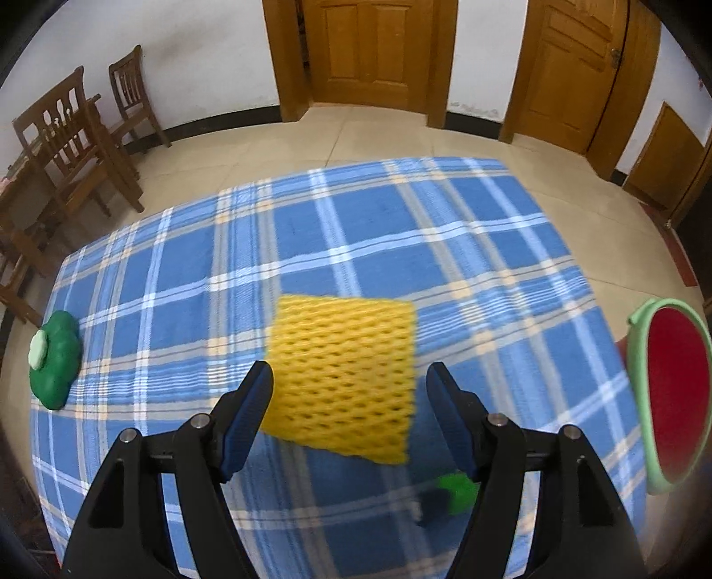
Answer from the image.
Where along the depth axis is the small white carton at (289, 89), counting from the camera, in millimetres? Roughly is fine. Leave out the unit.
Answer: no small white carton in view
Find any table. Give the pixel, then the depth in millimetres.
Answer: (365, 214), 198 mm
